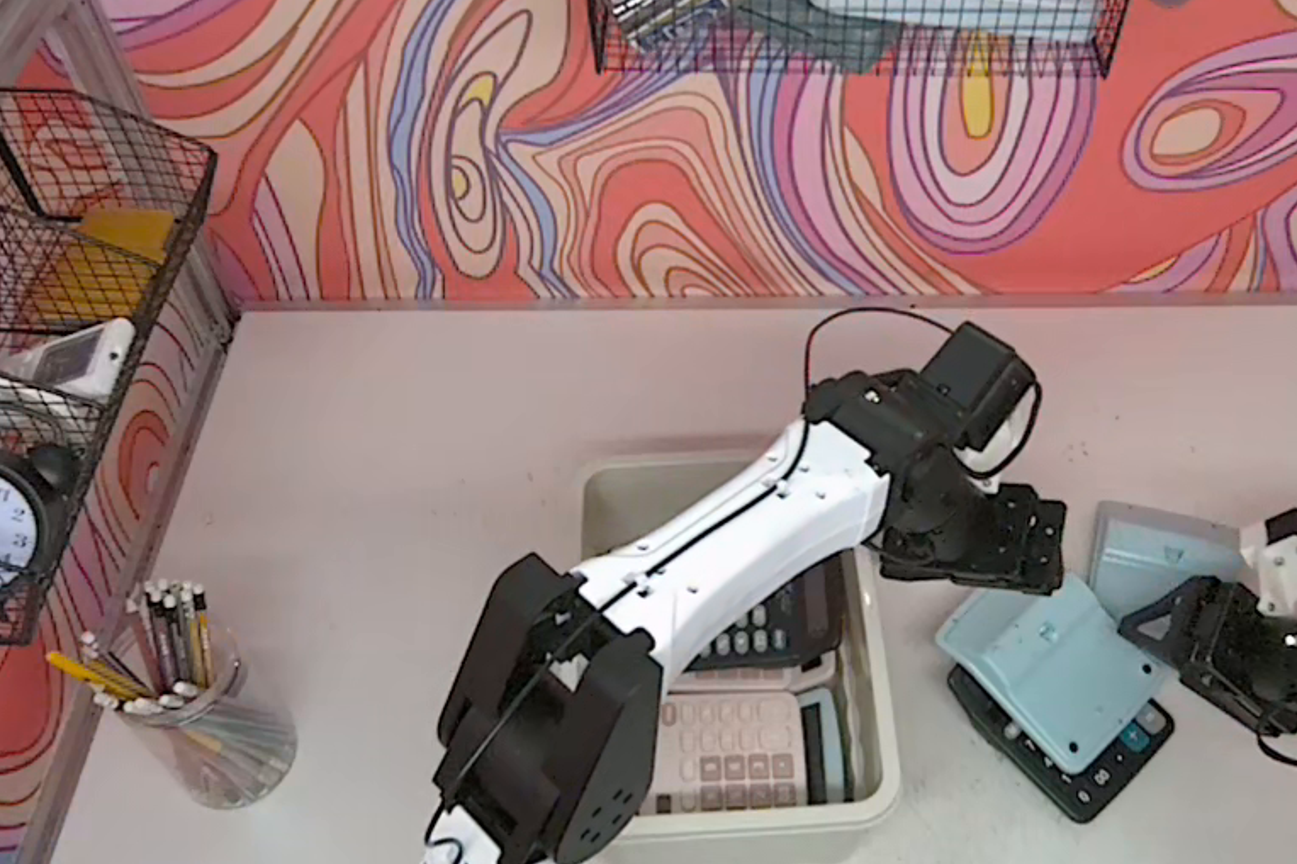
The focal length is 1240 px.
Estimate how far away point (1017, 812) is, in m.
0.901
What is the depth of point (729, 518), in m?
0.616
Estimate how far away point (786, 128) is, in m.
1.123
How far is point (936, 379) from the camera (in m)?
0.749
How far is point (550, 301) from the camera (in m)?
1.265
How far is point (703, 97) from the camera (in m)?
1.098
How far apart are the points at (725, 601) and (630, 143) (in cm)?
63.9
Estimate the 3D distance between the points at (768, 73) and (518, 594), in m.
0.650
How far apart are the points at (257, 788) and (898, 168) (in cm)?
74.7
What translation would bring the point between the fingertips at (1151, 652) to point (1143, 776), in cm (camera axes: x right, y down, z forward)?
-0.9, 9.0, -0.7
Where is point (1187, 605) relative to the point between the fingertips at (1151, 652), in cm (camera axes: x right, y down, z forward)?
-0.1, -4.7, -7.8
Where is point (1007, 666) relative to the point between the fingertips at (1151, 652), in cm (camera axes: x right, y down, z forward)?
-11.3, 0.5, -2.4
